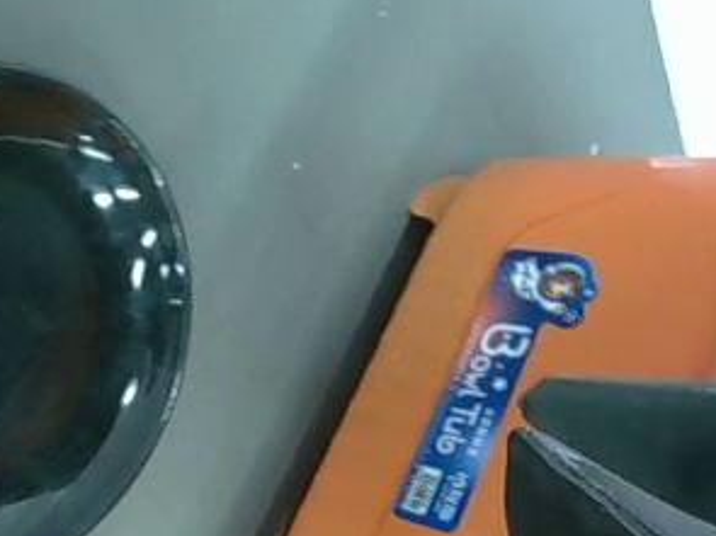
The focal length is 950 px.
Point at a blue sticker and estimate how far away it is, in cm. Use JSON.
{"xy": [542, 287], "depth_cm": 35.6}
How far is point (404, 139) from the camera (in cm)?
42.1
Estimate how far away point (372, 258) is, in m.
0.419
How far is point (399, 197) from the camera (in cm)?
42.6
